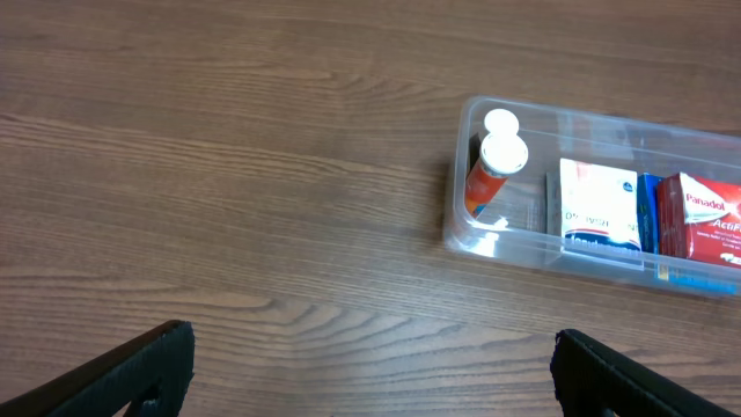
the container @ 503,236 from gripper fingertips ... 23.8 centimetres.
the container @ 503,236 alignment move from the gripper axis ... 10.7 centimetres to the right; 8.3 centimetres down.
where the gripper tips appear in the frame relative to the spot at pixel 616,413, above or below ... Above.
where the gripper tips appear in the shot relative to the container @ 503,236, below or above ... Below.
